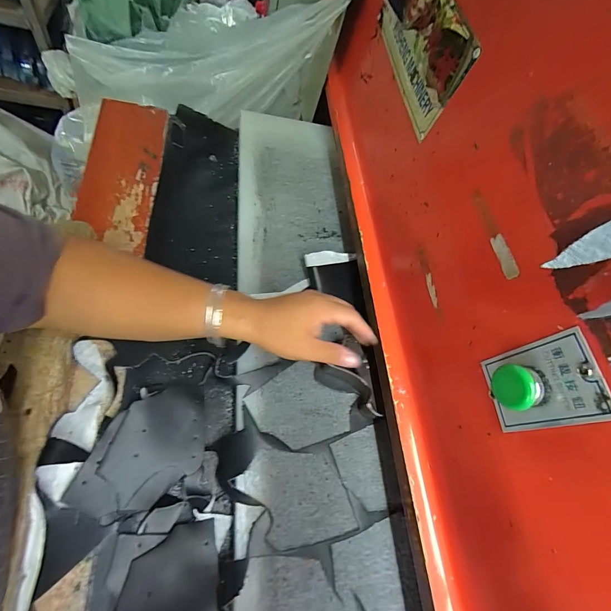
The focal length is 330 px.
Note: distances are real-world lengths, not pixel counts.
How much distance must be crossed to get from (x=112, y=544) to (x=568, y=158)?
532 mm

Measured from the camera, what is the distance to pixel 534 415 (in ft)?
0.829

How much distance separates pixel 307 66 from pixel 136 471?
708mm

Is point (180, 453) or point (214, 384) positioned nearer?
point (180, 453)

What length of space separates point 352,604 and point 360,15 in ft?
2.742

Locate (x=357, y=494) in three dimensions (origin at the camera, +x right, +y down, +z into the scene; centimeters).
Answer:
(6.3, 23.4, 41.0)

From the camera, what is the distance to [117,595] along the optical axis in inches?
12.99

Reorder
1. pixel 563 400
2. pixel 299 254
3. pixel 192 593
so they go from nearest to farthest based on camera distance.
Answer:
pixel 563 400, pixel 192 593, pixel 299 254

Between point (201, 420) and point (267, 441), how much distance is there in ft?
0.295

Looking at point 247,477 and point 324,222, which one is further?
point 324,222

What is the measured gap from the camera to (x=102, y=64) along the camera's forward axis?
0.692 metres

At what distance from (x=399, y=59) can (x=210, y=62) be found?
0.384 meters

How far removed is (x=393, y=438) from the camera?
0.398m

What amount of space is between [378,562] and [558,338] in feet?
1.069

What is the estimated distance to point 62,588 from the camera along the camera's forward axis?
1.046ft

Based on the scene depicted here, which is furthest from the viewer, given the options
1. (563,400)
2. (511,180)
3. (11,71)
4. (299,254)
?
(11,71)

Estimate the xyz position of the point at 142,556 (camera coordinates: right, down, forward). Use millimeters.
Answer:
(-173, 265, 349)

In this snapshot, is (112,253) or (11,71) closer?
(112,253)

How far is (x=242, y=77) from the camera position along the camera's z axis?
606 mm

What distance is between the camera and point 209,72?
2.004 ft

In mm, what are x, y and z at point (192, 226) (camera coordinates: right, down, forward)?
(-186, -129, 536)

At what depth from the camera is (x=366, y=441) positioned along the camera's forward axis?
0.442 m

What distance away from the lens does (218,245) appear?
543 millimetres
